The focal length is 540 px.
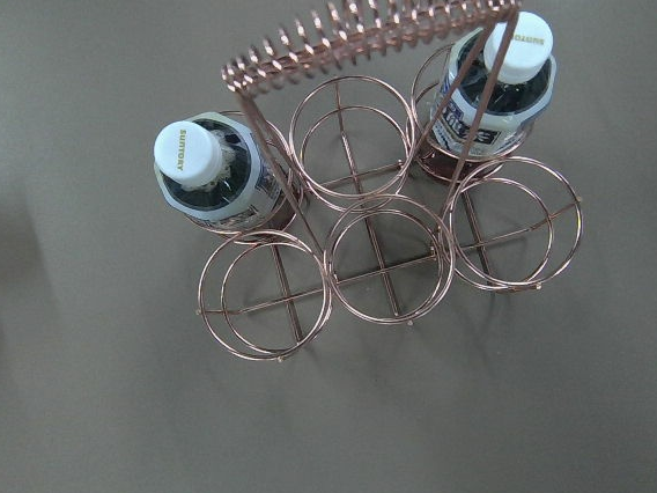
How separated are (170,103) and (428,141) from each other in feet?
0.848

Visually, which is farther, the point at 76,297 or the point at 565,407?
the point at 76,297

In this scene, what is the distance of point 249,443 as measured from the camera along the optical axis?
1.503ft

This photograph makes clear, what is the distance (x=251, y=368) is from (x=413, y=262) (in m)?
0.168

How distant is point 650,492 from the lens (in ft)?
1.412

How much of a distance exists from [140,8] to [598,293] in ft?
1.606

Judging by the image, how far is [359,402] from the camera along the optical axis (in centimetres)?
45.6

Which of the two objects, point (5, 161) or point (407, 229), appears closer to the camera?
point (407, 229)

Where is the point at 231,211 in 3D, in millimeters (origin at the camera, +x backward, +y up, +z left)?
(-309, 20, 55)

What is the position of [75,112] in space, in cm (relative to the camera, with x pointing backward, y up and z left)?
(-50.5, 12.4, 23.4)

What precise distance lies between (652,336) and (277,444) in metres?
0.331

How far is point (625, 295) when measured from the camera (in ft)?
1.481

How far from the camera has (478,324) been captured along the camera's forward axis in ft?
1.500

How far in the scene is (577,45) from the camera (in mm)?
481

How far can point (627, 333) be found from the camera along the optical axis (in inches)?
17.62

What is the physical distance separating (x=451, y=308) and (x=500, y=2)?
0.331 m

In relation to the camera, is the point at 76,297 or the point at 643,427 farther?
the point at 76,297

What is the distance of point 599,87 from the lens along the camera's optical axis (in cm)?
47.5

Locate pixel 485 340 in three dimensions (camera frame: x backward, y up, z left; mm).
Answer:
(-455, -80, -134)

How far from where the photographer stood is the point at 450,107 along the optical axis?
12.40 inches

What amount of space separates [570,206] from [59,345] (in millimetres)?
465
